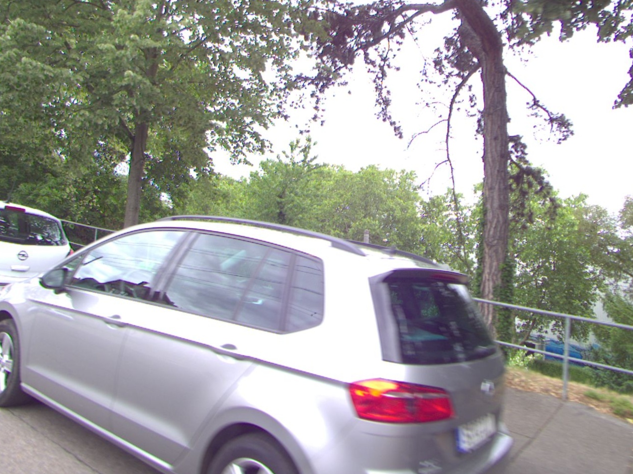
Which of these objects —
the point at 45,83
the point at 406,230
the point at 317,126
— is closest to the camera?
the point at 45,83

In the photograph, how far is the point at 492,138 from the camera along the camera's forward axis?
9778mm

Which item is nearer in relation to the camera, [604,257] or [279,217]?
[279,217]

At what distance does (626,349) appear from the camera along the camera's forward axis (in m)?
14.3

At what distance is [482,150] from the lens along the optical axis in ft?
39.6

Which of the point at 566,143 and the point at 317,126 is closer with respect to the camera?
the point at 566,143

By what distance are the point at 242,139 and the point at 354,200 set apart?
1569 inches

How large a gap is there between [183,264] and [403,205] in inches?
2064

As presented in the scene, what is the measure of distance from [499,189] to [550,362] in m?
50.1

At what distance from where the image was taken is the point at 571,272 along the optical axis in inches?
1436

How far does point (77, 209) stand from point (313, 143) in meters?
12.5

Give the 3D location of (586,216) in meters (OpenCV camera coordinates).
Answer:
(20.53, -1.51, 36.54)

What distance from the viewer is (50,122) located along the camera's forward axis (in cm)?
1078

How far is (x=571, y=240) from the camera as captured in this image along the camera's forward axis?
3459 cm

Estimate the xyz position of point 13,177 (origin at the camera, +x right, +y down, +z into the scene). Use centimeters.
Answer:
(-1531, -292, 2610)

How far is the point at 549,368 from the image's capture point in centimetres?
4403

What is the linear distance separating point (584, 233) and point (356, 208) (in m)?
24.3

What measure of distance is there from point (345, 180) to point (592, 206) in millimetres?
27940

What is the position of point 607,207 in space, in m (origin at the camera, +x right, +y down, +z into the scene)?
(21.31, -2.06, 35.14)

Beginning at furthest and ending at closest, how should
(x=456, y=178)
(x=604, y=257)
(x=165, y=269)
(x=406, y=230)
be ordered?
(x=406, y=230), (x=604, y=257), (x=456, y=178), (x=165, y=269)

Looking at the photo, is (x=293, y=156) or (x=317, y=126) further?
(x=293, y=156)

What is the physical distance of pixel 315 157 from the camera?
24428 mm

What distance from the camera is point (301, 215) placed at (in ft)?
77.1
